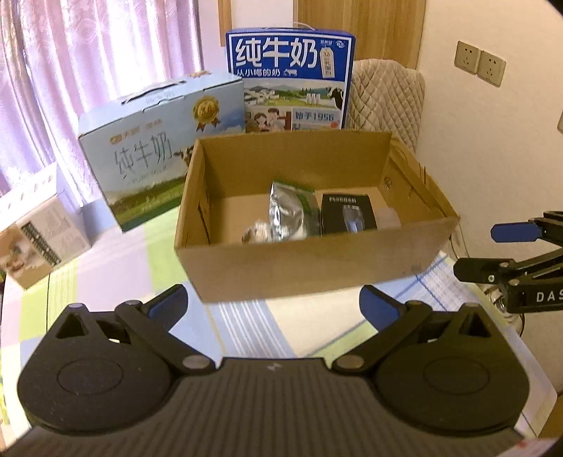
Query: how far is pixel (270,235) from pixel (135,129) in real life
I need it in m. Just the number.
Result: 0.252
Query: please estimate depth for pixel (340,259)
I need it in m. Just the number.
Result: 0.282
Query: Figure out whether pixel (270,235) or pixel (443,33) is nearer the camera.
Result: pixel (270,235)
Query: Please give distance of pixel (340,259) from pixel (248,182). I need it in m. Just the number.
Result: 0.232
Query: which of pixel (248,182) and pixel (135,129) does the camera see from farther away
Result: pixel (248,182)
